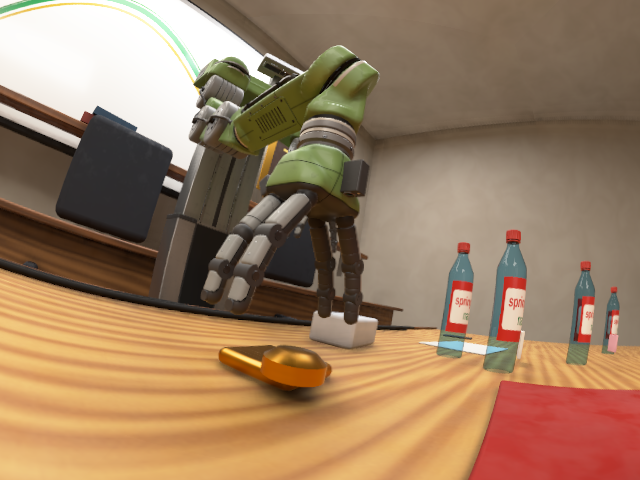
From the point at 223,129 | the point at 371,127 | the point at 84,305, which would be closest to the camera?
the point at 84,305

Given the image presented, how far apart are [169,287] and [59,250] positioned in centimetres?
47.5

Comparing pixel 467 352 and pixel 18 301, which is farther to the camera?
pixel 467 352

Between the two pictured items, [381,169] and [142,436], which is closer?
[142,436]

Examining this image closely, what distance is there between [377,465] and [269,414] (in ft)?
0.261

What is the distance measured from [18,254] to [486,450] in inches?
48.13

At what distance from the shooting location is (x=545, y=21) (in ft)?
4.487

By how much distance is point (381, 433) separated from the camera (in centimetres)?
15.9

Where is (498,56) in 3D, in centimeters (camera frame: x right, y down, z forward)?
(168.8, -173.5, 196.9)

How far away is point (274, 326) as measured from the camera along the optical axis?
0.629 metres

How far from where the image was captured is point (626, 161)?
176.6 cm

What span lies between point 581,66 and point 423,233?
2623 mm

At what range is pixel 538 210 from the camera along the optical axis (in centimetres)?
241.5

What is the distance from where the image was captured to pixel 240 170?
1.005 meters

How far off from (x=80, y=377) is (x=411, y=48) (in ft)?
9.990

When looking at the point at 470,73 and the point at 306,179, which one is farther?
the point at 470,73

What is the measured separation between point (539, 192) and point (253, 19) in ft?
11.257

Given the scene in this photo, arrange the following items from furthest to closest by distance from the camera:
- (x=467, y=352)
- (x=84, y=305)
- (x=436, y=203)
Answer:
(x=436, y=203), (x=467, y=352), (x=84, y=305)

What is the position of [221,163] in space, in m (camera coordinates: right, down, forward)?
(-0.343, -0.266, 0.941)

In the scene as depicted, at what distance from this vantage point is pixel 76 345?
0.159 metres

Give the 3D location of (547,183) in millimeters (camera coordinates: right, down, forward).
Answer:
(2456, -610, 2395)

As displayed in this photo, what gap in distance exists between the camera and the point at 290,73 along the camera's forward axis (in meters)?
0.931

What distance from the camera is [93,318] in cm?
24.6
